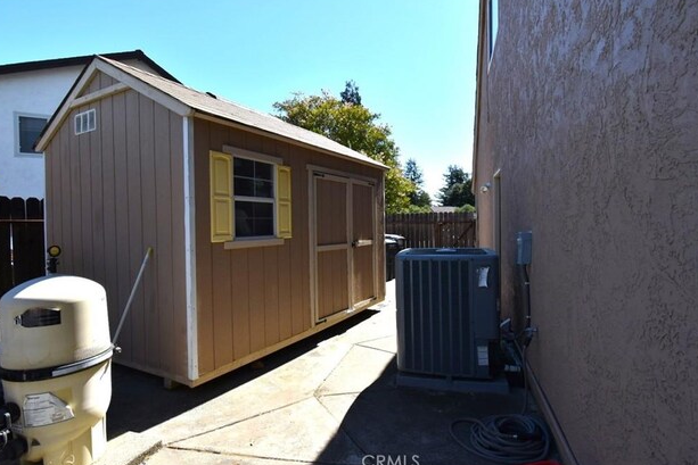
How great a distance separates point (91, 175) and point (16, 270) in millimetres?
2095

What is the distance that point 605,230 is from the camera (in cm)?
177

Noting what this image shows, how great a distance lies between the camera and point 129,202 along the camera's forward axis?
4.06 metres

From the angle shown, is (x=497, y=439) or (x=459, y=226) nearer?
(x=497, y=439)

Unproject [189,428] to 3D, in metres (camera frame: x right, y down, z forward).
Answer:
(-1.18, 1.46, 3.11)

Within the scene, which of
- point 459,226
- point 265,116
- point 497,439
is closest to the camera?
point 497,439

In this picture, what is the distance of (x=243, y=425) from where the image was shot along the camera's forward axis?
3142mm

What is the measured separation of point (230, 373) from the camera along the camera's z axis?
4295mm

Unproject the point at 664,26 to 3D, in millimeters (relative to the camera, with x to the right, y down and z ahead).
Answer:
(978, -639, 1284)

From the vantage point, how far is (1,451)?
2110 millimetres

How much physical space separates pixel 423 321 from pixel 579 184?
2.01 m

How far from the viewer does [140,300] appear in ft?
13.1

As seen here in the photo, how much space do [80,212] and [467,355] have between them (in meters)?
4.26

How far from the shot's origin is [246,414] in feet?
10.9

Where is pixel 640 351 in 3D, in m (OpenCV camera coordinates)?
(1.04, 0.43, 1.49)

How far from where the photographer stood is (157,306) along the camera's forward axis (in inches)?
152

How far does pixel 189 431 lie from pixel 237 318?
120 centimetres

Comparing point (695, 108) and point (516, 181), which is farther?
point (516, 181)

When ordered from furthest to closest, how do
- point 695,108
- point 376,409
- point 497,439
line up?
point 376,409 → point 497,439 → point 695,108

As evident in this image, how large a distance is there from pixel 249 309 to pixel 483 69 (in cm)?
752

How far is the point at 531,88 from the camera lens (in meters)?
3.32

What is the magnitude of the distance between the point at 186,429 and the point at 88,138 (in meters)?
3.20

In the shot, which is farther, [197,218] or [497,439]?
[197,218]
